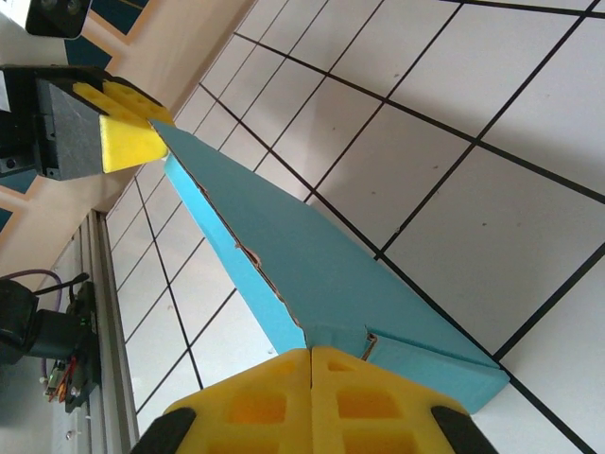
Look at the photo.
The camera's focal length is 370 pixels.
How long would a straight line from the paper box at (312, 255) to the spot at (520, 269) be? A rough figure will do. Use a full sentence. The actual distance between the paper box at (312, 255) and the spot at (520, 269) is close to 5 inches.
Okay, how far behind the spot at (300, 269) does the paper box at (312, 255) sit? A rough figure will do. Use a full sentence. Along the optical axis, the paper box at (312, 255) is offset behind the spot at (300, 269) by 1 inch.
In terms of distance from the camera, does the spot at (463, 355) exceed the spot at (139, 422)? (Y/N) N
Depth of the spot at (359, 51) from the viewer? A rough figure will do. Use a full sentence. The spot at (359, 51) sits 15 inches from the camera.
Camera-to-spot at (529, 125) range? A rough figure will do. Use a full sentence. The depth of the spot at (529, 125) is 9 inches.
